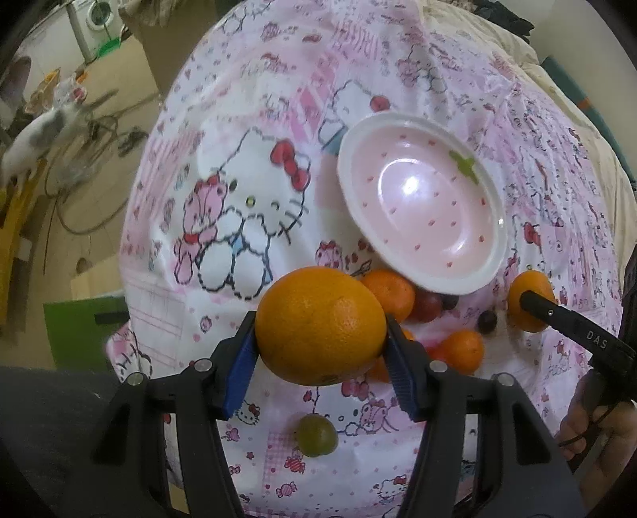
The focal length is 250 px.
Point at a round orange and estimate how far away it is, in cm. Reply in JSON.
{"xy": [319, 324], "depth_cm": 8.6}
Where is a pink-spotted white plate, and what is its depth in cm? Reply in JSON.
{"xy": [425, 204], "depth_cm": 22.9}
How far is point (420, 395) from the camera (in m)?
0.063
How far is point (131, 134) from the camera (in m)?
0.696
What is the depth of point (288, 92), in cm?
20.7
